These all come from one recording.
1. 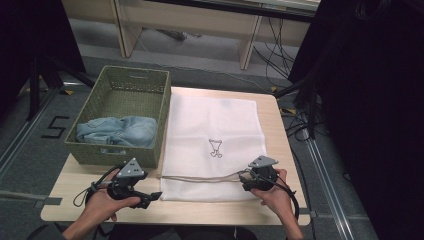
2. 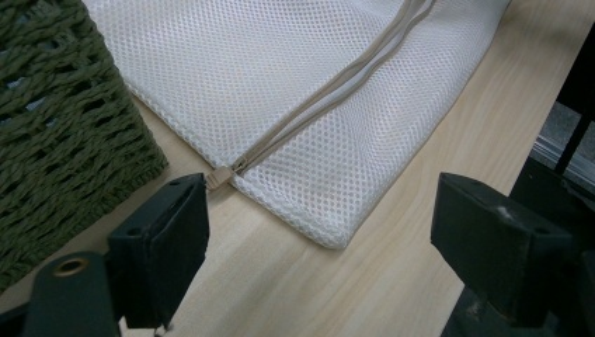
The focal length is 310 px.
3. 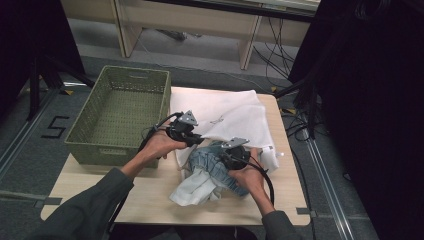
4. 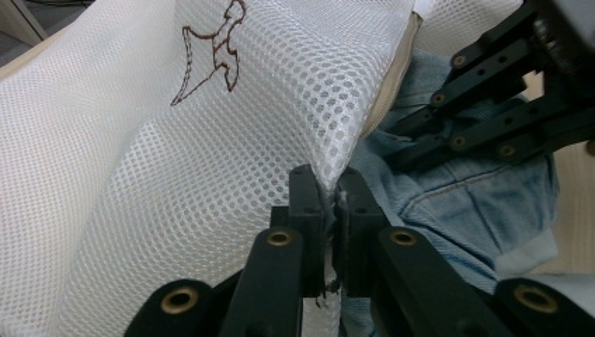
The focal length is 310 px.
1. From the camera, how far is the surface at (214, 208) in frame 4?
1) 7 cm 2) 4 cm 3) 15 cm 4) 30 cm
3
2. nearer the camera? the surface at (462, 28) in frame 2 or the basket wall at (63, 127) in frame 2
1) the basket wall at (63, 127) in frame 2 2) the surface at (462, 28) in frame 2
1
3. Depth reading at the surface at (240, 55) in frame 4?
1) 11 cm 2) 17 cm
2
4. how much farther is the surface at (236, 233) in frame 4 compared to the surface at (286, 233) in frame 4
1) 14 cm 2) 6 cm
2
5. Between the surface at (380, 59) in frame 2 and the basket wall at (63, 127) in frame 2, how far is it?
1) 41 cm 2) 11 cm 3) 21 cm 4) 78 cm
3
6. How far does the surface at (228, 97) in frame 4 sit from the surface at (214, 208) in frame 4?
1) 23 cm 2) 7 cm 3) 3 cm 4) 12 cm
2
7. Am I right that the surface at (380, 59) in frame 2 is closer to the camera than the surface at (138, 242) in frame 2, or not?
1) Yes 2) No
2
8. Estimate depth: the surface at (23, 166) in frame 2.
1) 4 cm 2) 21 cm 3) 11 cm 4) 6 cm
3
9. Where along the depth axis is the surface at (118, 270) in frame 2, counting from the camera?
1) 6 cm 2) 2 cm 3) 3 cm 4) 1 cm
1
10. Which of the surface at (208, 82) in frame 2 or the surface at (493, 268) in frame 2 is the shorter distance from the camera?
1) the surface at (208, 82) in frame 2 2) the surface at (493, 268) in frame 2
2
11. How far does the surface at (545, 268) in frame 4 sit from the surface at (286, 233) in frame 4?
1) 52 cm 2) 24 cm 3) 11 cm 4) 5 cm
2
